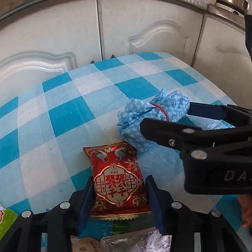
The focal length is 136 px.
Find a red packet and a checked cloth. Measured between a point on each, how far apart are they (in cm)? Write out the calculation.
Red packet: at (117, 177), depth: about 11.2 cm
Checked cloth: at (69, 116), depth: about 17.4 cm
Difference in the image plane: about 9.5 cm
Depth difference = 17.4 - 11.2 = 6.2 cm
Straight-line distance = sqrt(difference in the image plane^2 + depth difference^2) = sqrt(9.5^2 + 6.2^2) = 11.3 cm
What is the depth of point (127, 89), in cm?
20.4
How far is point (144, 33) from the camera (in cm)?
25.8
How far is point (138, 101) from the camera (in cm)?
12.9
